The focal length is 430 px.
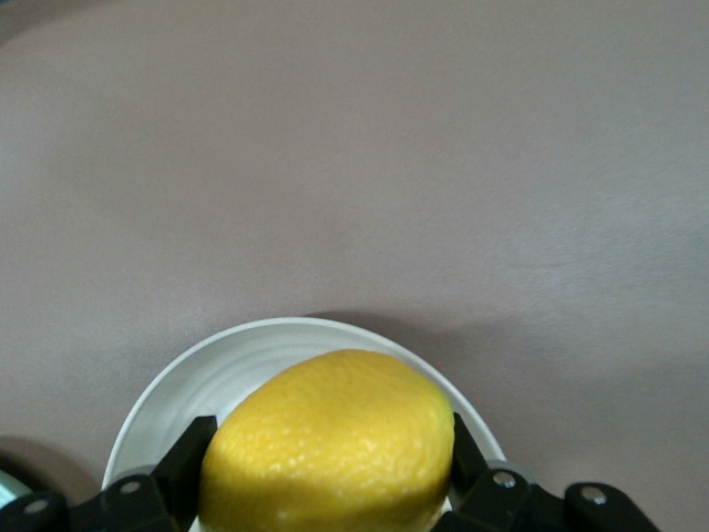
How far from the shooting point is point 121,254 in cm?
24.2

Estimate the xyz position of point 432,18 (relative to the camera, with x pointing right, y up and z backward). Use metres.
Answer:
(0.039, 0.129, -0.219)

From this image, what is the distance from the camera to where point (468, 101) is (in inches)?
8.35

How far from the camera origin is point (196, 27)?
0.24 m

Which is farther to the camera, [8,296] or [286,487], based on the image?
[8,296]

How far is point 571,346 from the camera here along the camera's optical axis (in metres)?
0.19

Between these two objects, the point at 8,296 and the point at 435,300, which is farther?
the point at 8,296

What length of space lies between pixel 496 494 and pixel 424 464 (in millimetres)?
32

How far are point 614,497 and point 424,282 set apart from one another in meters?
0.12

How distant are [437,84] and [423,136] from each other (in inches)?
1.10

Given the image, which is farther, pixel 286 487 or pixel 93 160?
pixel 93 160

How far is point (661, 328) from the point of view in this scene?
18.6 cm

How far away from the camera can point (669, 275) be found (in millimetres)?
188

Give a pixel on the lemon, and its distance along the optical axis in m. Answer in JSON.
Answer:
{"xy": [332, 443], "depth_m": 0.128}

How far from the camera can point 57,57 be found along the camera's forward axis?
262 millimetres

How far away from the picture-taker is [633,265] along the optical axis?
0.626 ft

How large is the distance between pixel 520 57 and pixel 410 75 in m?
0.05

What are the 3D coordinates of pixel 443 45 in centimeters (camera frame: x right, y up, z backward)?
(4.4, 11.3, -21.7)
